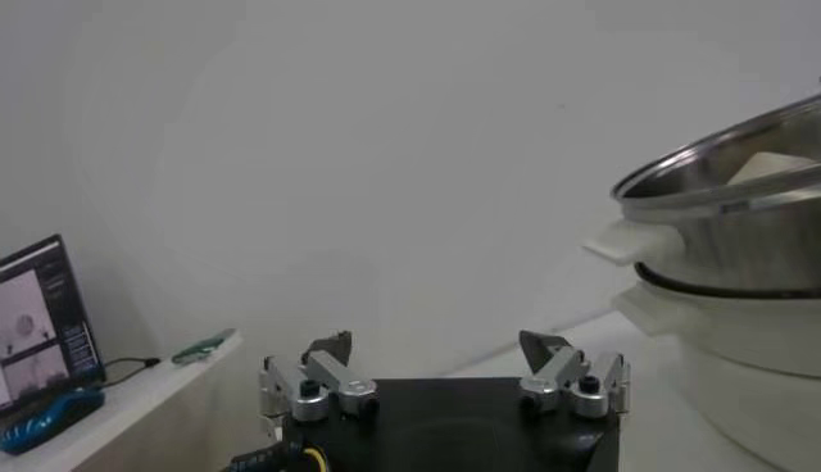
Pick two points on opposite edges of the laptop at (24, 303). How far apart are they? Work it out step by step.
Actual span ≈ 22.9 cm
Edges: (10, 255), (51, 388)
Span in pixels = √((51 - 10)² + (388 - 255)²) = 139 px
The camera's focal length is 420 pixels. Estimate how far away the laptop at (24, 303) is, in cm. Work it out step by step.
Depth = focal length · actual span / span in pixels = 420 · 22.9 / 139 = 69.2 cm
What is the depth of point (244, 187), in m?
0.700
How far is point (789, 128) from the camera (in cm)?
41.7
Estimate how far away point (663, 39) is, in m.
0.606
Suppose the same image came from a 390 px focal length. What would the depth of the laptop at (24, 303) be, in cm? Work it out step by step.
Depth = focal length · actual span / span in pixels = 390 · 22.9 / 139 = 64.3 cm
